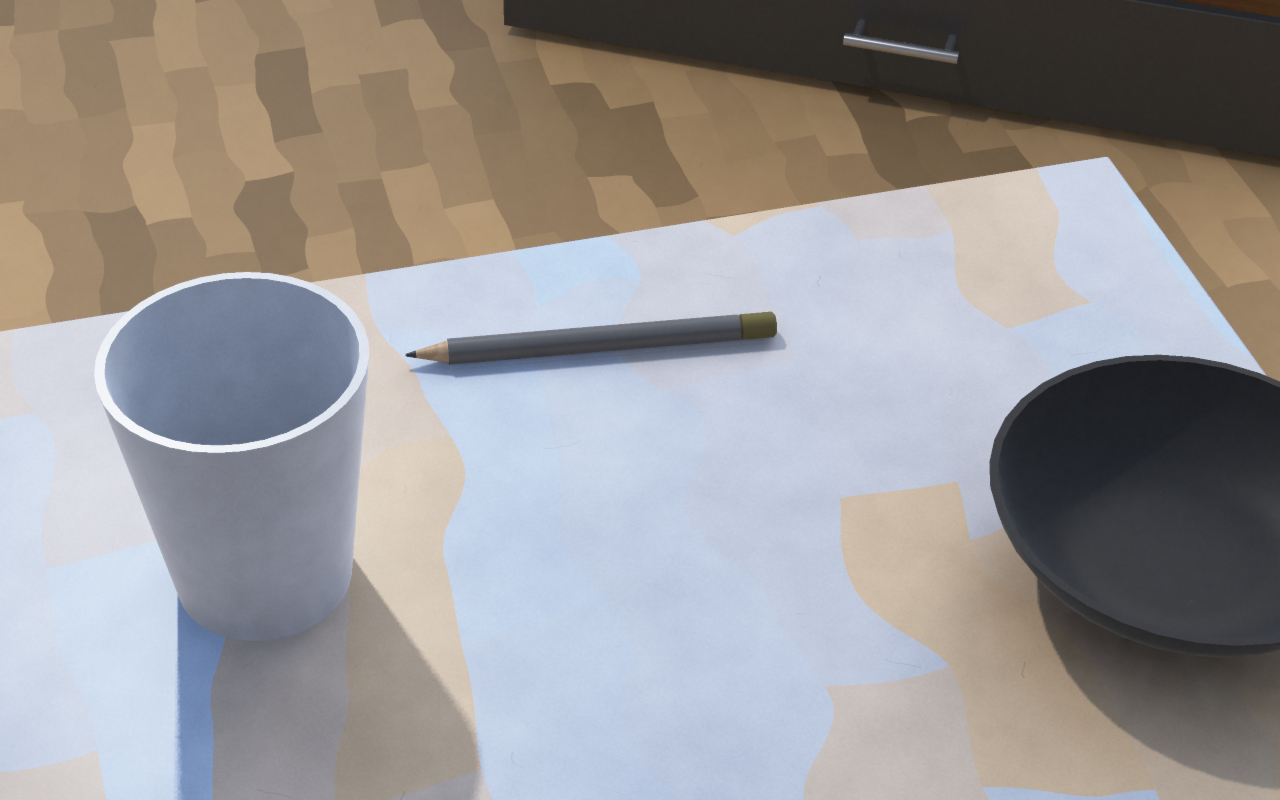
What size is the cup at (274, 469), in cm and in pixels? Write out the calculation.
Physical size: about 11.8 cm
Endpoints: (198, 278), (330, 611)
Size in pixels = sqrt((330 - 198)^2 + (611 - 278)^2) = 358 px
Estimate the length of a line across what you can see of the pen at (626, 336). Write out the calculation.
Physical size: about 14.0 cm
Endpoints: (405, 355), (776, 324)
Size in pixels = sqrt((776 - 405)^2 + (355 - 324)^2) = 372 px
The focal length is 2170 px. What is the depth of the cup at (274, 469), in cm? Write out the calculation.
Distance from the camera = focal length * physical size / size in pixels = 2170 * 11.8 / 358 = 71.5 cm
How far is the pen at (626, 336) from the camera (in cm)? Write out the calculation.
Distance from the camera = focal length * physical size / size in pixels = 2170 * 14.0 / 372 = 81.7 cm
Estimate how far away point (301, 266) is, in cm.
183.6
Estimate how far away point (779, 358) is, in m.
0.822
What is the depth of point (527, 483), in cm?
77.0
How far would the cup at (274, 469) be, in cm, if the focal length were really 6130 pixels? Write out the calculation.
Distance from the camera = focal length * physical size / size in pixels = 6130 * 11.8 / 358 = 202.1 cm
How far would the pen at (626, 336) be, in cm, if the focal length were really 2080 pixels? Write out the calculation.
Distance from the camera = focal length * physical size / size in pixels = 2080 * 14.0 / 372 = 78.3 cm
